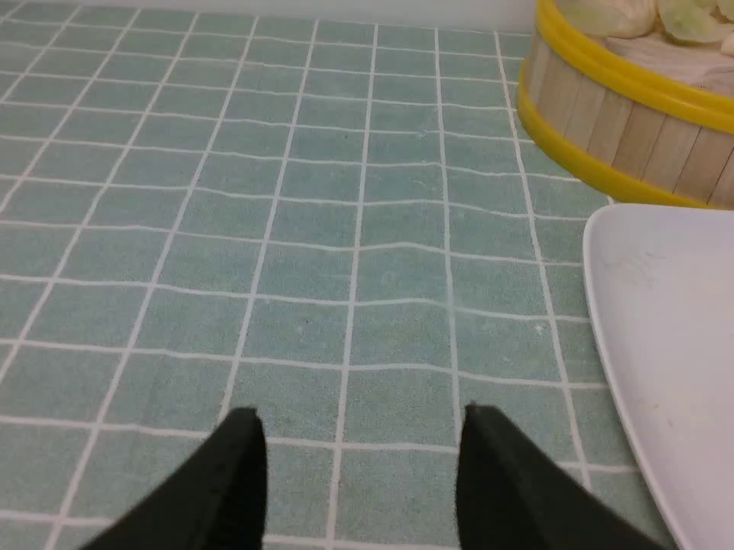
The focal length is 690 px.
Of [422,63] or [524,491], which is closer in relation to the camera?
[524,491]

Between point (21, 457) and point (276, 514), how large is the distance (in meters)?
0.095

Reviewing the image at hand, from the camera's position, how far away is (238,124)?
42.4 centimetres

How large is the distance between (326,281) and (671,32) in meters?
0.323

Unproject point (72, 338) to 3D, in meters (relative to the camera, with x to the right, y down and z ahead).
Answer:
(-0.124, 0.027, 0.289)

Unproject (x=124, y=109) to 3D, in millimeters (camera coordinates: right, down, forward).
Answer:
(-151, -103, 428)

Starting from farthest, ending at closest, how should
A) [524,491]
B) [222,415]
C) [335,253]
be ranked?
[335,253] → [222,415] → [524,491]

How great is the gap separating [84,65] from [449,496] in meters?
0.380

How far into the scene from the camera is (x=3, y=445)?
0.250m

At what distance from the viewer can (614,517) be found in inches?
3.24

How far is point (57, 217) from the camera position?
0.347 meters

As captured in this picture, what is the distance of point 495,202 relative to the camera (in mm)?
385

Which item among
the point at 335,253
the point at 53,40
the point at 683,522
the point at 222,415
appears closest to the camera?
the point at 683,522

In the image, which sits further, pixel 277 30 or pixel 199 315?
pixel 277 30

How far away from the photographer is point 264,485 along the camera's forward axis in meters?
0.109

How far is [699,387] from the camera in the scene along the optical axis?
0.959ft

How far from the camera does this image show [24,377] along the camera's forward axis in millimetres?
273

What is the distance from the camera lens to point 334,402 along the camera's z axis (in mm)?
275

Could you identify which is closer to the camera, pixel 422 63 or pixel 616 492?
pixel 616 492

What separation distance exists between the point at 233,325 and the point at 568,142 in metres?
0.229

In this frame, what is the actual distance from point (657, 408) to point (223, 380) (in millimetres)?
176

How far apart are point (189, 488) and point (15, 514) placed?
0.182 m

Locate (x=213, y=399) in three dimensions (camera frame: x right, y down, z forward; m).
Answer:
(-0.061, 0.049, 0.273)
